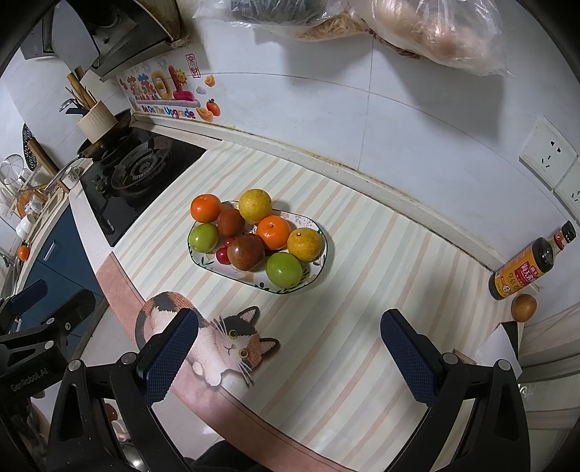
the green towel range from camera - no green towel in this image
